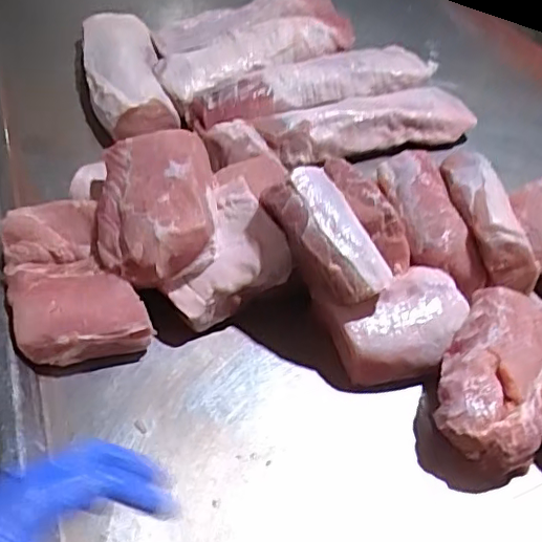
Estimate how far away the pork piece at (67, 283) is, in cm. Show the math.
Edge pixels: (59, 200), (89, 361)
True span ≈ 18.9 cm
Span in pixels = sqrt((89 - 59)^2 + (361 - 200)^2) = 164 px
Focal length ≈ 610 px
Depth = focal length * true span / span in pixels = 610 * 18.9 / 164 = 70.3 cm
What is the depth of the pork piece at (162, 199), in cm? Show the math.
Edge pixels: (155, 131), (155, 287)
True span ≈ 17.5 cm
Span in pixels = 287 - 131 = 156 px
Depth = focal length * true span / span in pixels = 610 * 17.5 / 156 = 68.4 cm
